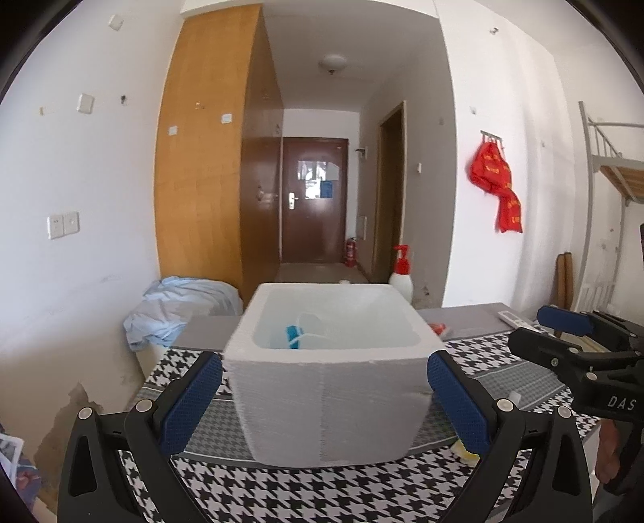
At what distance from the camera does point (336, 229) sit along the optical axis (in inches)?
153.96

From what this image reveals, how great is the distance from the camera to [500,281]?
1492 mm

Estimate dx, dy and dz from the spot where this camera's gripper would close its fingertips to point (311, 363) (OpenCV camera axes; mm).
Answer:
(-8, 24, 38)

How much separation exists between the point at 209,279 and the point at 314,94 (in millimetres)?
2921

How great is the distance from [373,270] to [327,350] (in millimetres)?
2915

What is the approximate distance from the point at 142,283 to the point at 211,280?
17.32 inches

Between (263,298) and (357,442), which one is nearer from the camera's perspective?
(357,442)

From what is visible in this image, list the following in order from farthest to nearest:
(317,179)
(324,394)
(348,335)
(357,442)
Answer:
(317,179) → (348,335) → (357,442) → (324,394)

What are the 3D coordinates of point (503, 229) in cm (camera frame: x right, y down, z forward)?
(119.3, -33.9, 130.4)

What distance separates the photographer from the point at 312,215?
150.05 inches

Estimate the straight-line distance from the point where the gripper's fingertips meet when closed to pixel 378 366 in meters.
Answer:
0.066

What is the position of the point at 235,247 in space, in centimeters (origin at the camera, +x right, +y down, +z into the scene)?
(-51.7, -19.0, 137.7)

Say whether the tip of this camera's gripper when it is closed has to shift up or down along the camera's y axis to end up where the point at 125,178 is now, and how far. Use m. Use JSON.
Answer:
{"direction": "up", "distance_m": 0.561}

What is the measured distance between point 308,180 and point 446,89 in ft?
9.012

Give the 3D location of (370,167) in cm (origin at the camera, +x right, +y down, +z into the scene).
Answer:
(61.5, -146.9, 297.5)

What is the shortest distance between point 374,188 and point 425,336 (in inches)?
116.43

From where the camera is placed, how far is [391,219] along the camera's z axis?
277.5 cm

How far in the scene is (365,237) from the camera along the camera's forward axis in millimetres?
3341

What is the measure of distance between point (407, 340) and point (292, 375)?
0.396 ft

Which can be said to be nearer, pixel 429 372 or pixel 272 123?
pixel 429 372

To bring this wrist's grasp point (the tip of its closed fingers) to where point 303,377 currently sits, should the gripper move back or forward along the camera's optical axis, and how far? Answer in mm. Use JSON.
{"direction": "forward", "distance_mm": 41}

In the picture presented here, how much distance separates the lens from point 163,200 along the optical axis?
1230 millimetres

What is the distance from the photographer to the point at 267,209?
2439mm

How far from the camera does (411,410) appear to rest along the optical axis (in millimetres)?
194

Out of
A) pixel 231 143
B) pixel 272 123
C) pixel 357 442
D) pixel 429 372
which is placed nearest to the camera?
pixel 429 372

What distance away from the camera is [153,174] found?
3.811ft

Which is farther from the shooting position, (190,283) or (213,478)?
(190,283)
